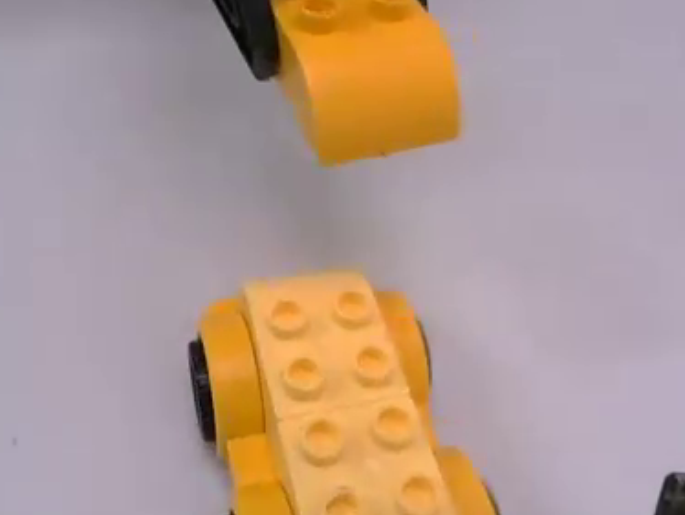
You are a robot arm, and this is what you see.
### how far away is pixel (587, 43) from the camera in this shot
13.3 inches.

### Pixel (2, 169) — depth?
9.6 inches.

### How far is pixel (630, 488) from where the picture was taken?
7.8 inches.

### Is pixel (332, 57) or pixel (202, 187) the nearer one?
Pixel (332, 57).

